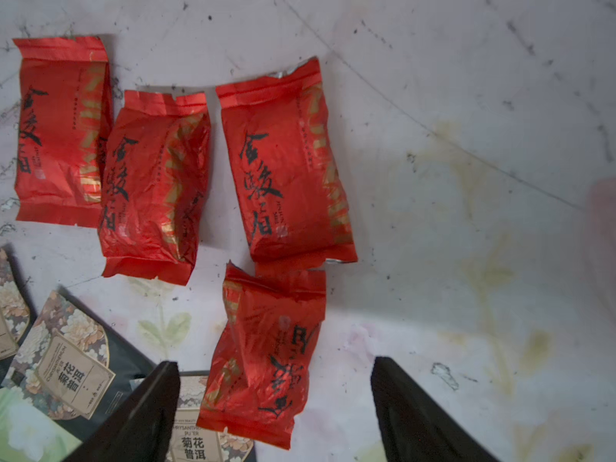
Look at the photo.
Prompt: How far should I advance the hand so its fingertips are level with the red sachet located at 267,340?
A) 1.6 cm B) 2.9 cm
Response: B) 2.9 cm

